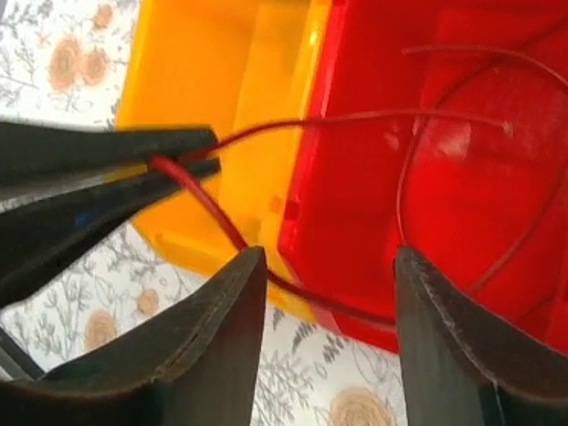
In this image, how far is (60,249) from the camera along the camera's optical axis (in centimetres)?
15.0

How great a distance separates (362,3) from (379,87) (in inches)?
1.59

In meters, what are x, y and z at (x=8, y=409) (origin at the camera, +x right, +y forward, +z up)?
(-0.018, 0.041, -0.013)

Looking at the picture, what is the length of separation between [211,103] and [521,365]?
0.980ft

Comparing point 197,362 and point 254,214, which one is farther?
point 254,214

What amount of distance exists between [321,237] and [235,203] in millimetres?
119

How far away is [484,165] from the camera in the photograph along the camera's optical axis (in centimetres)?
27.4

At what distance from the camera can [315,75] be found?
24.2 centimetres

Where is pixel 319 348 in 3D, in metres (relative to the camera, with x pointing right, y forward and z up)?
(0.020, 0.328, -0.073)

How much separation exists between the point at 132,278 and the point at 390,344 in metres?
0.224

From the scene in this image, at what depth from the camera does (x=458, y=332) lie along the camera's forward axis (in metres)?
0.089

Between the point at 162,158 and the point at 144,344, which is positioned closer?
the point at 144,344

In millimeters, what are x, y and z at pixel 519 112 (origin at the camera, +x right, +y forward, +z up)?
(108, 265, 46)

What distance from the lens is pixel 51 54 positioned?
0.505 m

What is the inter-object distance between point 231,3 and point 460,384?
0.312 meters

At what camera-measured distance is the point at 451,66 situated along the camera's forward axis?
285 mm

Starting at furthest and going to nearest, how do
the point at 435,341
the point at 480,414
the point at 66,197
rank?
1. the point at 66,197
2. the point at 435,341
3. the point at 480,414

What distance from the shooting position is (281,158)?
251 mm

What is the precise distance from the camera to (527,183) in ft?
0.857

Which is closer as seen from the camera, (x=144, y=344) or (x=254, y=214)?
(x=144, y=344)

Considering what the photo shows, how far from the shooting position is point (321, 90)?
23.8 centimetres

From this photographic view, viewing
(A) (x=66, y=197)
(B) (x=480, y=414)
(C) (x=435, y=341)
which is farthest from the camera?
(A) (x=66, y=197)

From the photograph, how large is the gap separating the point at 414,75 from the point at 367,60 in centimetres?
4.5
